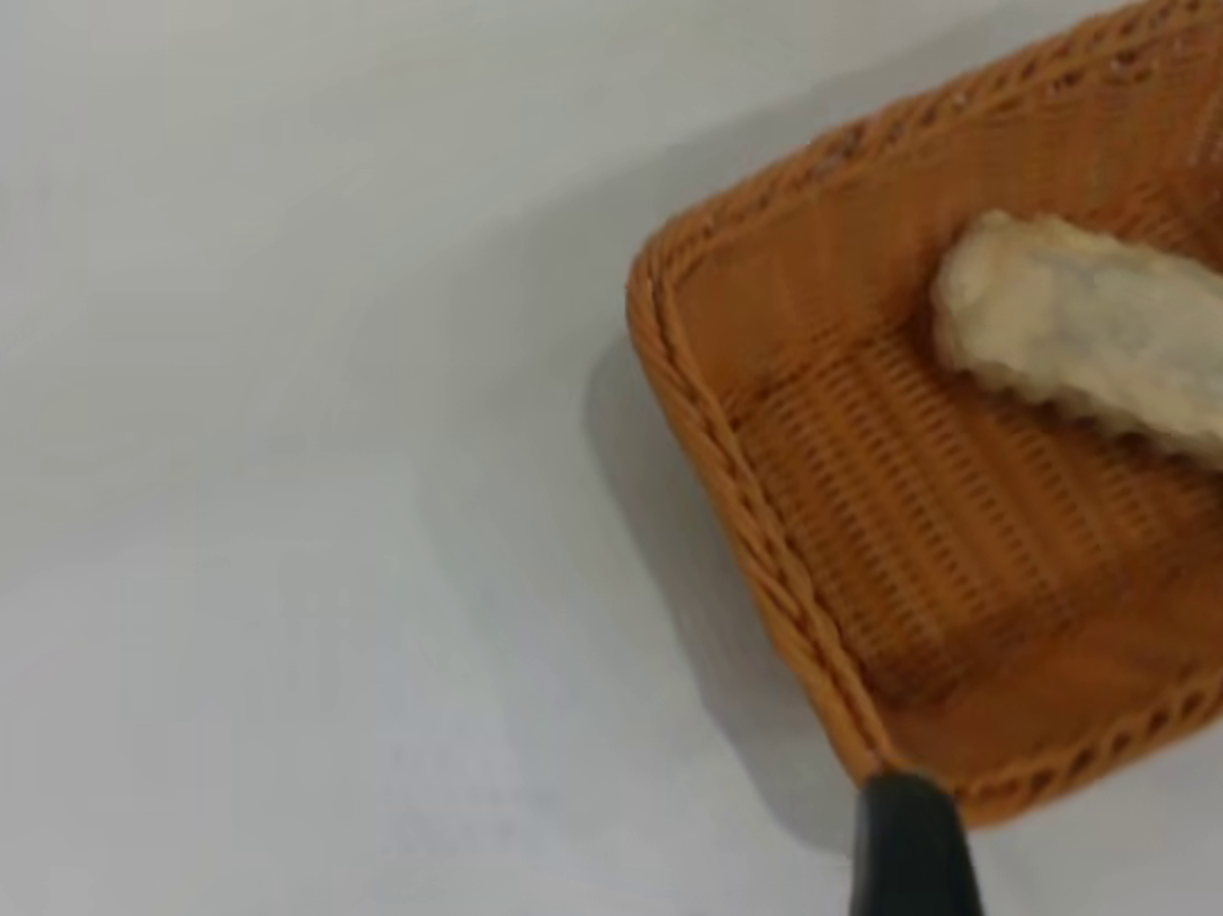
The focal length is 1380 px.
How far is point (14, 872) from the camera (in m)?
0.42
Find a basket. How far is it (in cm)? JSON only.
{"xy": [1014, 599], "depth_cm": 47.0}
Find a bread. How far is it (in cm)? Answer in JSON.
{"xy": [1095, 326], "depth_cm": 45.1}
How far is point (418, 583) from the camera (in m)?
0.46
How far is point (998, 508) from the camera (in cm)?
47.8
